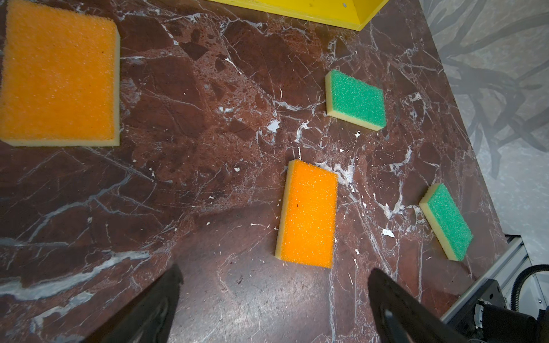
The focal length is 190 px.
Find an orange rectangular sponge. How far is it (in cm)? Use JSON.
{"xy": [307, 217], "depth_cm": 23.3}
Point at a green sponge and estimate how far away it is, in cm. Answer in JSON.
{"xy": [355, 104], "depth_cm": 31.1}
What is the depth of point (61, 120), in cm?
15.8
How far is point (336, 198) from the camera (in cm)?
25.8
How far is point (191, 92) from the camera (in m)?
0.225
